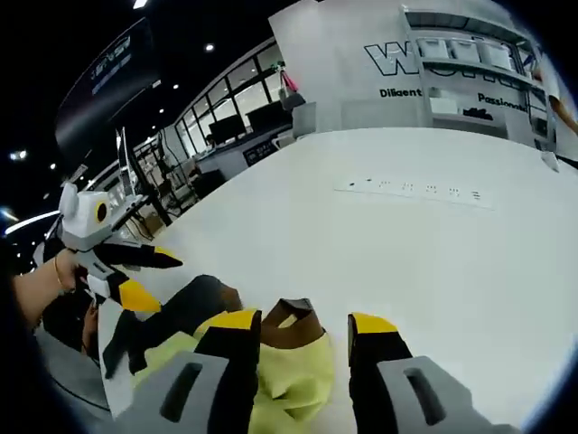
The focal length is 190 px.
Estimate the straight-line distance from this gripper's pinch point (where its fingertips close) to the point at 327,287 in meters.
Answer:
0.056

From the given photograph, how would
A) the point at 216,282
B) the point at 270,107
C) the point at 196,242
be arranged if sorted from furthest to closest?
the point at 270,107, the point at 196,242, the point at 216,282

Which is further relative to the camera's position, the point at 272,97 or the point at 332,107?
the point at 272,97

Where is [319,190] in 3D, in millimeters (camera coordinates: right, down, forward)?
(36, -71, 360)

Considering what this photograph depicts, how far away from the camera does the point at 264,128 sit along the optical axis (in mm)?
2601

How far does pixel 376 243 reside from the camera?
0.207 meters

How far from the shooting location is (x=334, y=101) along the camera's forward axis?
6.616 ft

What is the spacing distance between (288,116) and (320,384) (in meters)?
3.002

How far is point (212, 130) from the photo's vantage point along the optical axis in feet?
7.598

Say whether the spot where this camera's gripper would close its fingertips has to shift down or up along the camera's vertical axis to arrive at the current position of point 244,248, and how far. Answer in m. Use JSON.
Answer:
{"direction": "up", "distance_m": 0.024}

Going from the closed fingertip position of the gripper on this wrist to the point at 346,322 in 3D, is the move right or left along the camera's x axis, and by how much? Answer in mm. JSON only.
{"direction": "right", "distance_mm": 28}

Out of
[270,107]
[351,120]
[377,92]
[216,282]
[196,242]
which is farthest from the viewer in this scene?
[270,107]

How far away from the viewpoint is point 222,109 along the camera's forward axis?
3.827 meters

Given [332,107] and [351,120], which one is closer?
[351,120]

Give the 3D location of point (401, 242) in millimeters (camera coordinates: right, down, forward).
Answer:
(115, 18, 195)

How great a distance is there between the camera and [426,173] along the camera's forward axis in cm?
30.2

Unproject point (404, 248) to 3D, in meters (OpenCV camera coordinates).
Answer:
(0.115, 0.023, 0.188)

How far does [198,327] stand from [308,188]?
31.4cm

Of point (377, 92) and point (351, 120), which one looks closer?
point (351, 120)

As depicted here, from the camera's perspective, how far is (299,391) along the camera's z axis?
0.305 ft

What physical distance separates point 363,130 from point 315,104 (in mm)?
1311

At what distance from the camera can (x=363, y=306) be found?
0.152 m

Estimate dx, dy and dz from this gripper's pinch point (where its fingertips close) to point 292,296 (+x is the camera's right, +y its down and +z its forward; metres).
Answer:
(-0.020, 0.014, 0.057)

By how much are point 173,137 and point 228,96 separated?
2.657 meters

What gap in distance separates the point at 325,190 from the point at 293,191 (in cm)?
7.0

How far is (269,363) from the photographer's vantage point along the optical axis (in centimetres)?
10.6

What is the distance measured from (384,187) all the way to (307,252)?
0.182 metres
